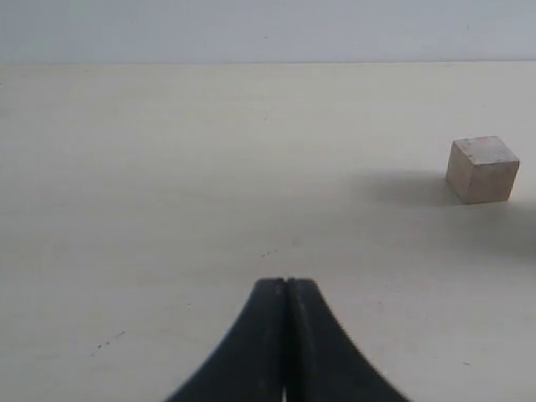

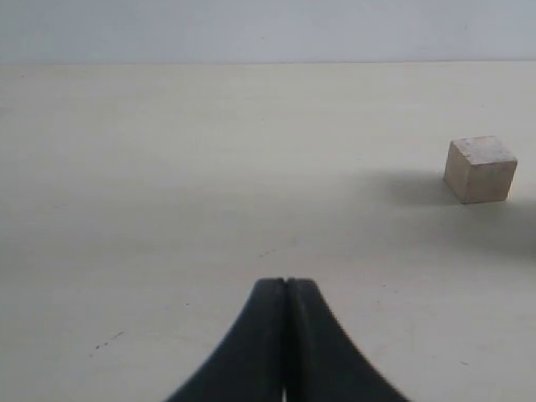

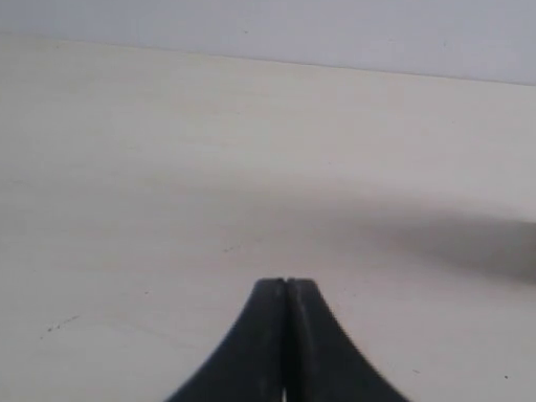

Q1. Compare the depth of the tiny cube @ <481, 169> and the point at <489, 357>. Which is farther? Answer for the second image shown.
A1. the tiny cube @ <481, 169>

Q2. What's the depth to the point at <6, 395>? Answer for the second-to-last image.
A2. 30.2 cm

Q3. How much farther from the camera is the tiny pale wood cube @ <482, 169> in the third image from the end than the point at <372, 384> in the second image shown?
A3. 32.6 cm

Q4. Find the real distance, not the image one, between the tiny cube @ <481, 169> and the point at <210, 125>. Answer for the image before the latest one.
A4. 27.1 cm

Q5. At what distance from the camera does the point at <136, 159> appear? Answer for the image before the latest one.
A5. 49.2 cm

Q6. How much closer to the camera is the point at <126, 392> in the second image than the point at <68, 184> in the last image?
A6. 12.9 cm

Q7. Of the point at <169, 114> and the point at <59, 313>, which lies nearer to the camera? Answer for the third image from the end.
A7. the point at <59, 313>

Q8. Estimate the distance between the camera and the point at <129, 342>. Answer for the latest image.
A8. 31.7 cm

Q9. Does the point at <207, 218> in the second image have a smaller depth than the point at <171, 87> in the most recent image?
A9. yes

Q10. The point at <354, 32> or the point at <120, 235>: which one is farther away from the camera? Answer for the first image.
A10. the point at <354, 32>

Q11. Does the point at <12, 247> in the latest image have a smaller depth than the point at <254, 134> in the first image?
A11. yes

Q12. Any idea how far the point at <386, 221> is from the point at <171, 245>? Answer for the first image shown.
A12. 16.9 cm

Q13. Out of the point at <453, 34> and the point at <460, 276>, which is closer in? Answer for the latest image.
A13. the point at <460, 276>

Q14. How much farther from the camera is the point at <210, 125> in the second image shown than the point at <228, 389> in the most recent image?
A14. 46.3 cm

